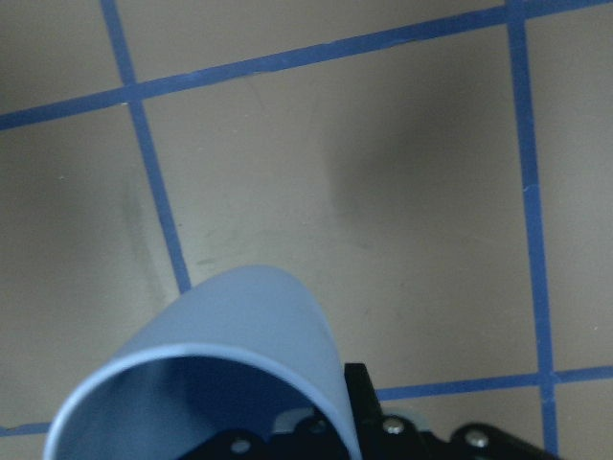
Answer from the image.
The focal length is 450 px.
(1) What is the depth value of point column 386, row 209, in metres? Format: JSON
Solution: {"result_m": 0.287}
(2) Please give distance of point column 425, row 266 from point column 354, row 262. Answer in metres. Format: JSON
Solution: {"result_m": 0.047}
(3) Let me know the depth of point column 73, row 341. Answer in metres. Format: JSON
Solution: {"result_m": 0.338}
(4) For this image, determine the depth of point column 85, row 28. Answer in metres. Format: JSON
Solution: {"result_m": 0.276}
